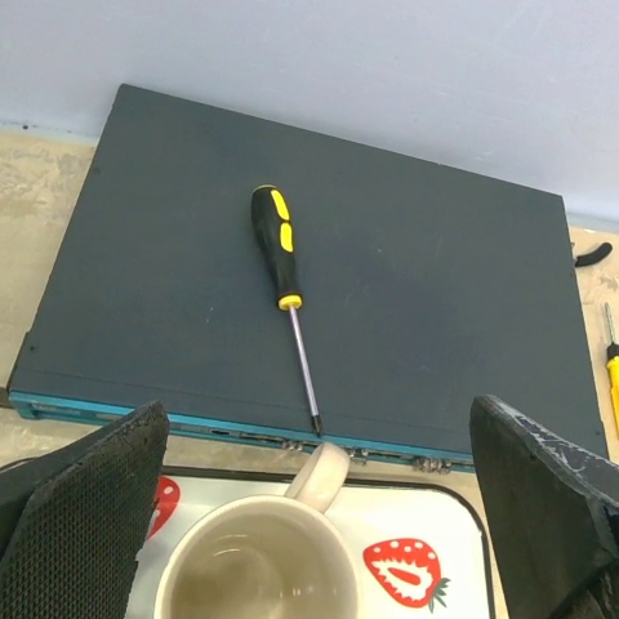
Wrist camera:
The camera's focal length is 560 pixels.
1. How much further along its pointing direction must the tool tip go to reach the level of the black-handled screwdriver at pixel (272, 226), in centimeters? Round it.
26 centimeters ahead.
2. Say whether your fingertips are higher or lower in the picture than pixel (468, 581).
The fingertips are higher in the picture.
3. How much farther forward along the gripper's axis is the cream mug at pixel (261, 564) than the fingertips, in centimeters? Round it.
Looks like 4 centimeters.
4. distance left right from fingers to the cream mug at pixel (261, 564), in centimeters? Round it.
5 centimeters to the left or so.
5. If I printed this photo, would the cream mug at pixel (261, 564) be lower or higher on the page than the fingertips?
In the photo, the cream mug at pixel (261, 564) appears lower than the fingertips.
